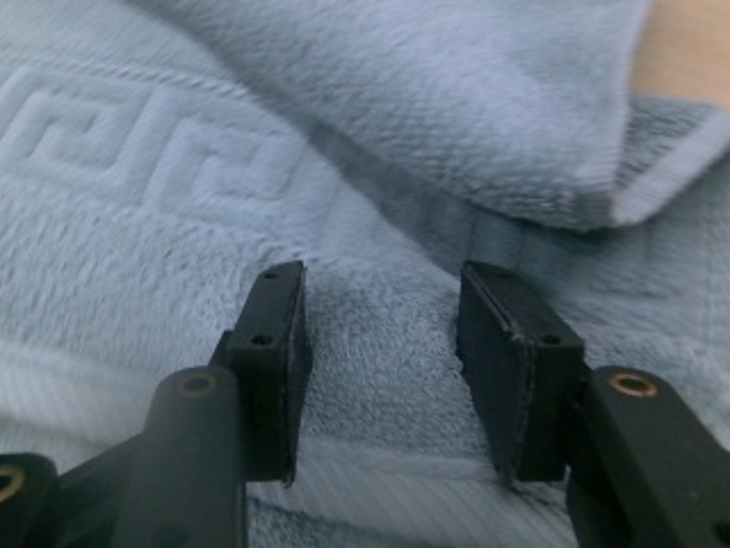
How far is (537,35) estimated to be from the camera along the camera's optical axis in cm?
13.6

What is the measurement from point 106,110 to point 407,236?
0.110 meters

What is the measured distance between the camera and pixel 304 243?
4.70 inches

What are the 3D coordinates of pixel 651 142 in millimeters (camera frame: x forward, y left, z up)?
(107, -60, 28)

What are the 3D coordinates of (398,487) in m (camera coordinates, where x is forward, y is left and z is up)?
(0.089, -0.006, -0.038)

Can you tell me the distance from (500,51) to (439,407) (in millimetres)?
93

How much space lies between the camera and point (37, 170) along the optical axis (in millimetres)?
145

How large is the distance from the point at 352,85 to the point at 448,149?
0.042 meters

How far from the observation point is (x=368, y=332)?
0.102m

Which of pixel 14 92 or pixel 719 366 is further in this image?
pixel 14 92

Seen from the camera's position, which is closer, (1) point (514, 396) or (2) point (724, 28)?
(1) point (514, 396)

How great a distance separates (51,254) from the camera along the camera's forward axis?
0.414 feet

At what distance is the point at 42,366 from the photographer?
0.110 metres

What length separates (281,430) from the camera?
0.075 metres

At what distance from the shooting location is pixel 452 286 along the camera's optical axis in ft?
0.355

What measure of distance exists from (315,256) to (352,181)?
26mm

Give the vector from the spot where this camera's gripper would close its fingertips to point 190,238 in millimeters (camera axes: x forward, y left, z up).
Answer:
(13, 48, 16)

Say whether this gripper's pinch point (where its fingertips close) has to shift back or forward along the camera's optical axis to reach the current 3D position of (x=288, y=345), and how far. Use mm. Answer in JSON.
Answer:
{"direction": "back", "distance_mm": 37}

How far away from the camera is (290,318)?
82mm

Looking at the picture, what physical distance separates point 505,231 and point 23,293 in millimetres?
119

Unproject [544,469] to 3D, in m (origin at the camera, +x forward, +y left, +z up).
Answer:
(0.076, -0.027, -0.030)

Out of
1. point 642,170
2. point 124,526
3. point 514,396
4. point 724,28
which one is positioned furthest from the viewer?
point 724,28

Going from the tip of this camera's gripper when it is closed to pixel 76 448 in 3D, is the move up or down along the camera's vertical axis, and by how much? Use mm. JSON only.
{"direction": "down", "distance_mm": 31}

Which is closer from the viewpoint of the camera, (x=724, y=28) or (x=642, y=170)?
(x=642, y=170)

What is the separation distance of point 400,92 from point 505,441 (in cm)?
9.2

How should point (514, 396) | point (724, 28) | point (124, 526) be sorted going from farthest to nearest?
point (724, 28), point (514, 396), point (124, 526)

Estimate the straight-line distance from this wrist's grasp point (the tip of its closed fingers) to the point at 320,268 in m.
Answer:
0.015
